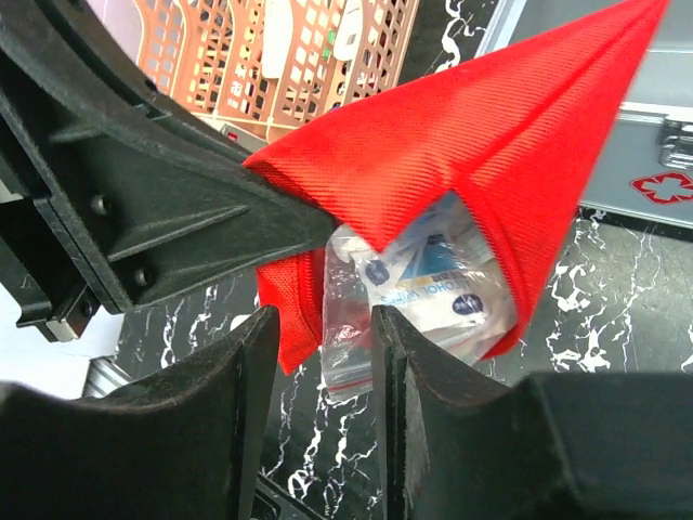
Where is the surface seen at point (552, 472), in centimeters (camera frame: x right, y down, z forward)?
(1.8, 1.8, 3.6)

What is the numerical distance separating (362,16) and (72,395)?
0.701m

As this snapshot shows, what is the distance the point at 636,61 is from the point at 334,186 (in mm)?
112

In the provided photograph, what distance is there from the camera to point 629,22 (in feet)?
0.442

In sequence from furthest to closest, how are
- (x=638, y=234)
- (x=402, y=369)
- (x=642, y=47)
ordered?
(x=638, y=234) > (x=642, y=47) > (x=402, y=369)

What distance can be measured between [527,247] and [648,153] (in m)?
0.170

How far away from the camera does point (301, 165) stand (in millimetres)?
128

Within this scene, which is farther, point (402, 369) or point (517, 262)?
point (517, 262)

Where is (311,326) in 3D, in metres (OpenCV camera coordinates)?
(-0.016, 0.027, 0.185)

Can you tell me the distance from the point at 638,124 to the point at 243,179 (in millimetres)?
214

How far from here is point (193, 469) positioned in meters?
0.063

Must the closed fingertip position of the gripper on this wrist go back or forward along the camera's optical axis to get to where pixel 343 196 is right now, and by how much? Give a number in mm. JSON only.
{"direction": "back", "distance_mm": 30}

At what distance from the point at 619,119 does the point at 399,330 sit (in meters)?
0.202

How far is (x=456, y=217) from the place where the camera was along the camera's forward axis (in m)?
0.169

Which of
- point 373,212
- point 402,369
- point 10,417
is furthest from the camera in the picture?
point 373,212

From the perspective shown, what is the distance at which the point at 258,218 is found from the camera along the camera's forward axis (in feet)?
0.503

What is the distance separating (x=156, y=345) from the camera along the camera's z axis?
0.625 metres

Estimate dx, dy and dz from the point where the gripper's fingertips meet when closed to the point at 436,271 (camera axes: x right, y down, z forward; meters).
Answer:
(0.044, -0.014, 0.020)

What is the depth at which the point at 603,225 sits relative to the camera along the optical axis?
36.1 cm

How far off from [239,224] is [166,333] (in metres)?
0.526

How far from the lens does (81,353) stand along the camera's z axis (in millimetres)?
672

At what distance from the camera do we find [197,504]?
2.82 inches

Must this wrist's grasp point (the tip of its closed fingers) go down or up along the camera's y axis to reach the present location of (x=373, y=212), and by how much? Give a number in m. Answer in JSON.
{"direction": "up", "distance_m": 0.031}

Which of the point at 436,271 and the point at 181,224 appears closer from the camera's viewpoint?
the point at 181,224

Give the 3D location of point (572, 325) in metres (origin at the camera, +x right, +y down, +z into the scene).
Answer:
(0.196, 0.054, 0.369)

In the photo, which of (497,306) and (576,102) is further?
(497,306)

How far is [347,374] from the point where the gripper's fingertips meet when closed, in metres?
0.039
